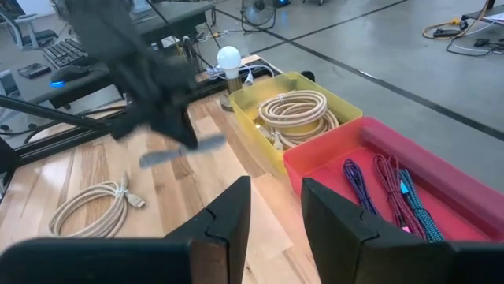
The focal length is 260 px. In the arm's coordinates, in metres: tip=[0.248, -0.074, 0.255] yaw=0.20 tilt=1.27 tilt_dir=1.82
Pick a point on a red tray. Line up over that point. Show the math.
Red tray: at (465, 205)
Going straight down, the gripper lands: below the image
Error right in the image ≈ 0.239 m
Error up in the image ≈ 0.148 m
Image right, in the arm's axes = (cos(yaw), sin(yaw)) = (cos(0.20), sin(0.20)) = (0.980, 0.199)
Image up, in the arm's axes = (-sin(yaw), cos(yaw)) = (-0.199, 0.980)
Move = error right × image right + error up × image up = 0.239 × (0.980, 0.199) + 0.148 × (-0.199, 0.980) = (0.205, 0.193) m
Target = tip + move = (0.248, -0.074) + (0.205, 0.193) = (0.453, 0.119) m
Distance to move = √(0.205² + 0.193²) = 0.282 m
Lined up before the move (within 0.02 m)? 0.282 ≥ 0.02, so no
